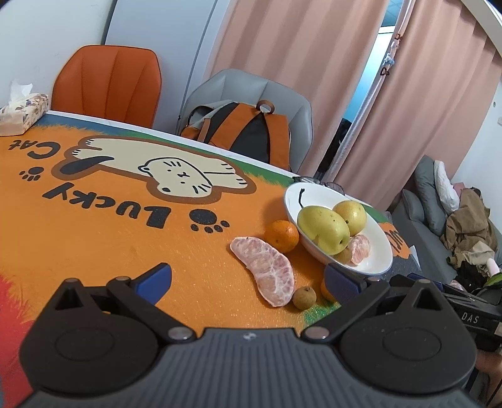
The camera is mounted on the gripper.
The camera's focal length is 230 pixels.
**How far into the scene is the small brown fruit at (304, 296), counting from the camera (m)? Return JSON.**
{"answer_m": 0.225}

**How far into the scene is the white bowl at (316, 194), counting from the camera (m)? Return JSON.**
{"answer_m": 0.409}

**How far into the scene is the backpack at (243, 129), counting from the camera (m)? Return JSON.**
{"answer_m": 0.708}

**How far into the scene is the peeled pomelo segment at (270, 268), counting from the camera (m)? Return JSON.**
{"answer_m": 0.250}

